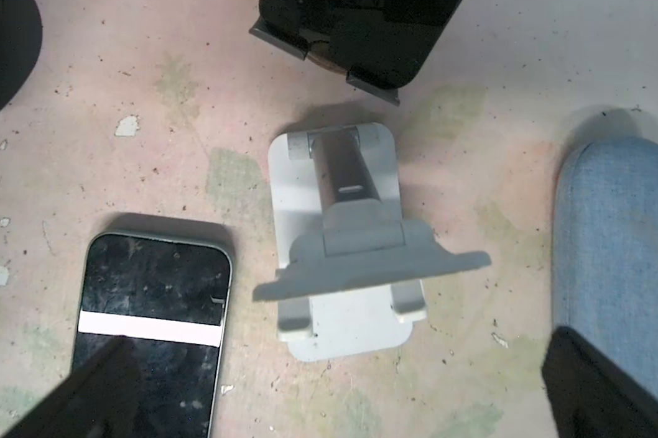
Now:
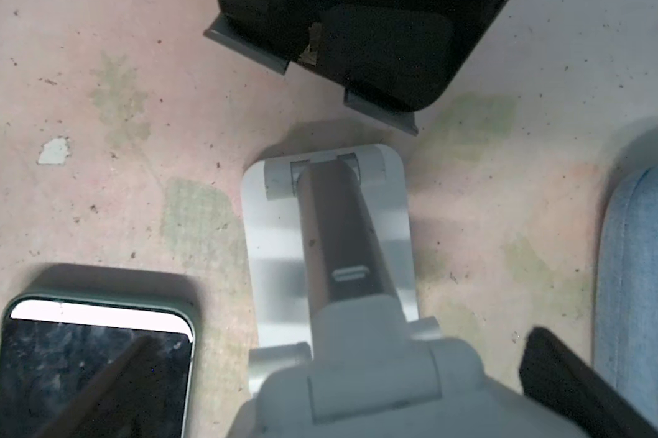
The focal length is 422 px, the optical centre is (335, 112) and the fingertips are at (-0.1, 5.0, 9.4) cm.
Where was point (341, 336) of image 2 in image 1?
[343, 217]
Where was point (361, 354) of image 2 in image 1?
[356, 225]
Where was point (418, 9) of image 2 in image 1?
[400, 8]
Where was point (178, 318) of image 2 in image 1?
[219, 253]
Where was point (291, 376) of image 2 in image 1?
[311, 235]
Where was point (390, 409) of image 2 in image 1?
[373, 251]
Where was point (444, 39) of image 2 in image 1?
[418, 31]
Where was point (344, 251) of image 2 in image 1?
[346, 176]
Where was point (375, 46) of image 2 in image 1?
[370, 37]
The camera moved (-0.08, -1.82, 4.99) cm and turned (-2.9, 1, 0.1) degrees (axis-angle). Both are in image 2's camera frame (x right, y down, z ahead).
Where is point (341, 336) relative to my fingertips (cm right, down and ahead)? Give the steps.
Same point in image 1: (343, 217)
Lens distortion: small
With the camera's turn undone = (343, 217) rotated by (2.9, -1, -0.1) degrees = (336, 195)
Shift in y = 195 - 336 = -141 px
Pixels from centre = 195 - 112 = 83 px
Depth = (focal length · move down - pixels from centre · move ahead) / shift = (422 · (-1.82) - 83 · 4.99) / (-141) = (-768.04 - 414.17) / (-141) = -1182.21 / (-141) = 8.4 cm
Right of the camera ≈ 0.1 cm
Down from the camera ≈ 4.1 cm
From the fingertips = (right, down, depth) - fingertips = (0.1, 4.1, 8.4) - (-0.1, 5.0, 9.4) = (0.2, -0.9, -1.0) cm
Is that point where the fingertips would close? maybe
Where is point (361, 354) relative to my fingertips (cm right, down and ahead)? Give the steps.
Same point in image 1: (356, 225)
Lens distortion: small
With the camera's turn undone = (356, 225) rotated by (2.9, -1, -0.1) degrees = (349, 202)
Shift in y = 202 - 354 = -152 px
Pixels from centre = 202 - 112 = 90 px
Depth = (focal length · move down - pixels from centre · move ahead) / shift = (422 · (-1.82) - 90 · 4.99) / (-152) = (-768.04 - 449.1) / (-152) = -1217.14 / (-152) = 8.0 cm
Right of the camera ≈ 0.5 cm
Down from the camera ≈ 4.3 cm
From the fingertips = (right, down, depth) - fingertips = (0.5, 4.3, 8.0) - (-0.1, 5.0, 9.4) = (0.6, -0.7, -1.4) cm
Is that point where the fingertips would close? maybe
